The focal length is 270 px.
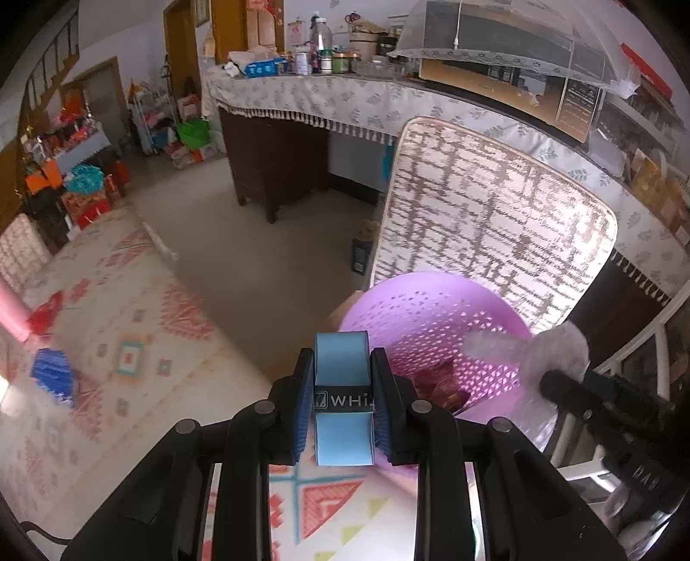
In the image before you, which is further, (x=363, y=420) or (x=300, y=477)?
(x=300, y=477)

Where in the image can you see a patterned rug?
(108, 345)

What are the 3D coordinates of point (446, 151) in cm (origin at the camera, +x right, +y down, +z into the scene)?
(16.5, -21.9, 36.6)

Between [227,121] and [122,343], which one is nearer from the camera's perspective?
[122,343]

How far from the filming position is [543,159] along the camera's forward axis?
45.0 centimetres

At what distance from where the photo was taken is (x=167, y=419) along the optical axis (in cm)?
18.3

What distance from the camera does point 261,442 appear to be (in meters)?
0.065

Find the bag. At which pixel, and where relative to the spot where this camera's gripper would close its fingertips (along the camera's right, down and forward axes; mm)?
[543, 345], offset (120, 0, -7)

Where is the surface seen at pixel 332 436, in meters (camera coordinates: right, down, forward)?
(-0.005, 0.064, 0.102)

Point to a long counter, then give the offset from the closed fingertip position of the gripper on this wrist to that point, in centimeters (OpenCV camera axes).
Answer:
(345, 103), offset (0.5, -63.4, 58.3)

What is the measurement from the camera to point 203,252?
141.3cm

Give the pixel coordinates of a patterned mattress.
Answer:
[487, 215]

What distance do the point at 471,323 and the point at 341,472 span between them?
0.229 meters

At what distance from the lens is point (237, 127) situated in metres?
1.149

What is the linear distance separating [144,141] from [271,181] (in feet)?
9.536

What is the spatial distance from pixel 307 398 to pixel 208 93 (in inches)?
66.00

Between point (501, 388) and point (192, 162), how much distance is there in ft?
10.089

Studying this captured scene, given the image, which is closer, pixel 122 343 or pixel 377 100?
pixel 122 343

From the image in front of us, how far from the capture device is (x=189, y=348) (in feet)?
0.758

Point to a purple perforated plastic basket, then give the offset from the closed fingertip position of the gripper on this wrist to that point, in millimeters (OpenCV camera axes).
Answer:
(436, 311), offset (115, -5, 185)

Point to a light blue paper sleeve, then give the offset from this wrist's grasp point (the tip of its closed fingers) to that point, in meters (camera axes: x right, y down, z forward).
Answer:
(342, 358), offset (0.000, -0.004, -0.016)

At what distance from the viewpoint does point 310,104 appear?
2.604 ft

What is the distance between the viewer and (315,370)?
0.371 ft
